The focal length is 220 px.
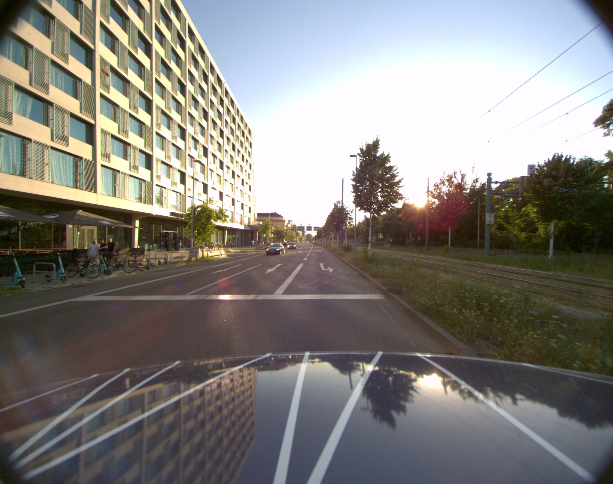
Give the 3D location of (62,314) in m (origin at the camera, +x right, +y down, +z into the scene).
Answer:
(-6.16, 1.77, 5.40)

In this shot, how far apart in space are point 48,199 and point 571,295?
86.9ft

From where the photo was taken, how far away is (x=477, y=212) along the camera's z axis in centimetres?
3711

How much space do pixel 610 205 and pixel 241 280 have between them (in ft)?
106

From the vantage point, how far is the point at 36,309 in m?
5.97

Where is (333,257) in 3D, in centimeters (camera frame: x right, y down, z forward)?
(268, 131, 2243)

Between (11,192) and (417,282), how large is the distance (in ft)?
69.1

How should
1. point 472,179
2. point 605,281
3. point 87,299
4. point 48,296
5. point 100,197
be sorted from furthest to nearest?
point 472,179
point 100,197
point 605,281
point 48,296
point 87,299

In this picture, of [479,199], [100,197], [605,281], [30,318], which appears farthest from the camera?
[479,199]

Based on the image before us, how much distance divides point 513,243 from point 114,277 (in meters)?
41.0

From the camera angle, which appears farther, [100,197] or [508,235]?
[508,235]

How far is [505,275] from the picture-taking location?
33.0ft

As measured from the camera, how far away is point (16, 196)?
13012 mm

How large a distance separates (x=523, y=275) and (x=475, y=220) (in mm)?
32024

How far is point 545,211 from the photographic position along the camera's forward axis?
43.9ft

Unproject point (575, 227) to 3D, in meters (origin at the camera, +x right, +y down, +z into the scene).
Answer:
(29.51, -1.80, 23.69)

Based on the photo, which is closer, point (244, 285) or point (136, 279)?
point (244, 285)

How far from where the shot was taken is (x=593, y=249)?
21157mm

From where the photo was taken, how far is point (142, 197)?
21424 mm

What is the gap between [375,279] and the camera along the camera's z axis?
872cm

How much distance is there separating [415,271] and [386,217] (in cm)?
3499

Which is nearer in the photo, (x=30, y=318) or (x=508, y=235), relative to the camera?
(x=30, y=318)

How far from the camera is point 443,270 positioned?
38.7ft
